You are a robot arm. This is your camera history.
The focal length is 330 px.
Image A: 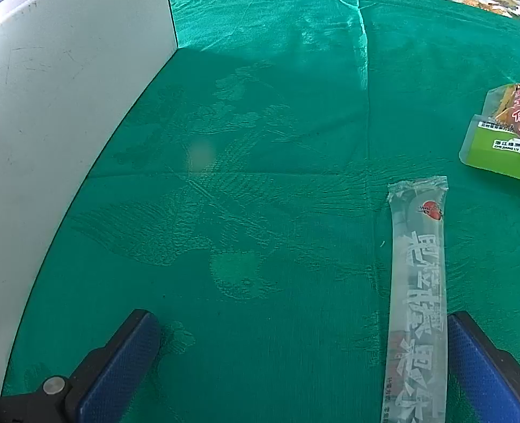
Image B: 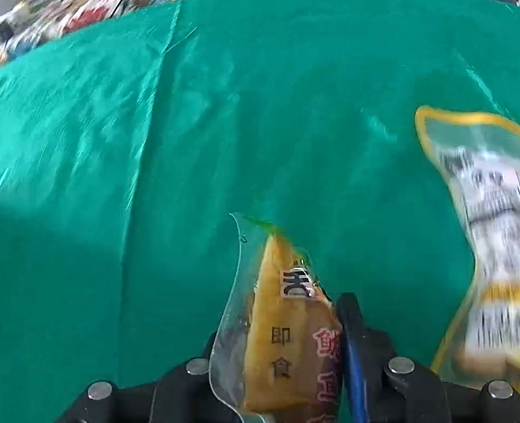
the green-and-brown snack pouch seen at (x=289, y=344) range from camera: 3 inches.
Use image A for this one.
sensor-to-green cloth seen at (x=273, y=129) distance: 7 inches.
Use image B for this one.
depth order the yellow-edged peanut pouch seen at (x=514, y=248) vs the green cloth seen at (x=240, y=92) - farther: The green cloth.
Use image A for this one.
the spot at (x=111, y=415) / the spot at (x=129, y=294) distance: 2 inches.
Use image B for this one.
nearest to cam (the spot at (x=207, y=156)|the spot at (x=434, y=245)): The spot at (x=434, y=245).
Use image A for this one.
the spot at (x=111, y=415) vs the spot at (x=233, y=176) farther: The spot at (x=233, y=176).
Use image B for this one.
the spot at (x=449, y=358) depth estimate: 4 inches.
